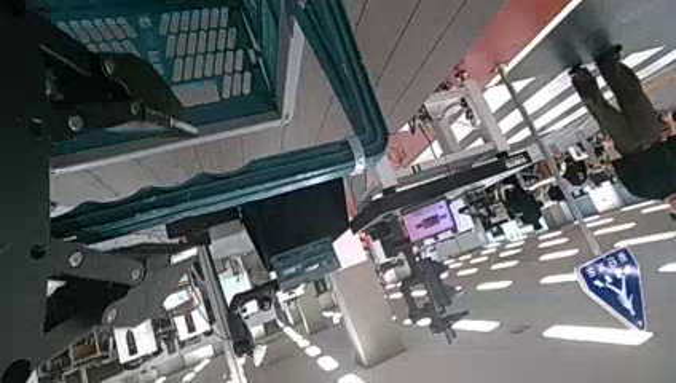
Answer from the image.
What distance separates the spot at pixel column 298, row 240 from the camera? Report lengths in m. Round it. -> about 2.51 meters
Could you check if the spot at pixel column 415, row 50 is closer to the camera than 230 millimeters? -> no
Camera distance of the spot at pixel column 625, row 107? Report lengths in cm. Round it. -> about 314 centimeters
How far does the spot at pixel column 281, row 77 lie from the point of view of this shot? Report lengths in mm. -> about 279 millimeters
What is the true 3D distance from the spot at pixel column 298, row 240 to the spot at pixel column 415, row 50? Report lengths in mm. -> about 2068 millimeters
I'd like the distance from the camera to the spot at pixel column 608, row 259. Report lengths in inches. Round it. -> about 89 inches
